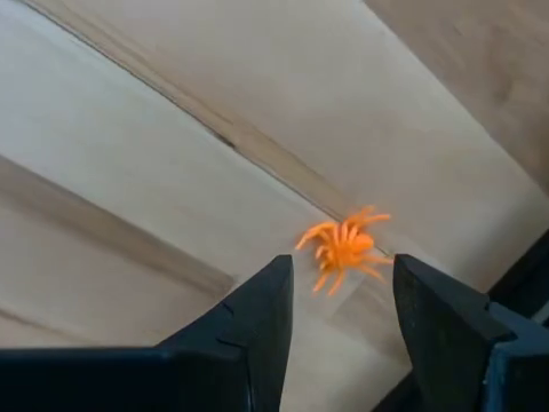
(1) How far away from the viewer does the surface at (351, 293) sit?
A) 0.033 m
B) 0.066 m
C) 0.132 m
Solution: C
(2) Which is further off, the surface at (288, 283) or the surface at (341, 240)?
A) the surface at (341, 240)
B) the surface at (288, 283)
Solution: A
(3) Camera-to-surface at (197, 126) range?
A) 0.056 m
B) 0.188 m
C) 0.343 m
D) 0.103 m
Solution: D
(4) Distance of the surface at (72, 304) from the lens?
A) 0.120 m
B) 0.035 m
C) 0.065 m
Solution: A
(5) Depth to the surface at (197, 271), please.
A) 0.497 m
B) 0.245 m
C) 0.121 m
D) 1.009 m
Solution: C
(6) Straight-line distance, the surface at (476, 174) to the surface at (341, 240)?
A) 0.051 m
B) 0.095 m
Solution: A
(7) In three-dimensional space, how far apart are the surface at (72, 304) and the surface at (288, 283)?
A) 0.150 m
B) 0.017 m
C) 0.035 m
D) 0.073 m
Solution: D
